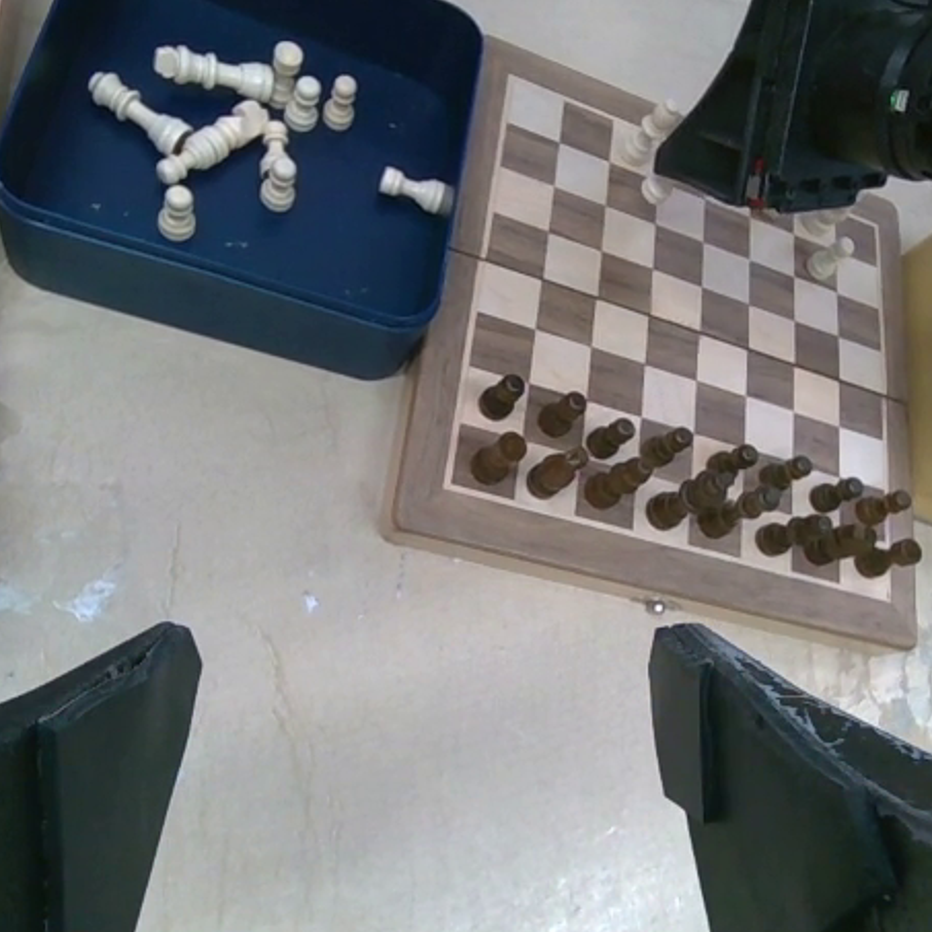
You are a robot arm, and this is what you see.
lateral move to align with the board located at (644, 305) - 3.7 inches to the right
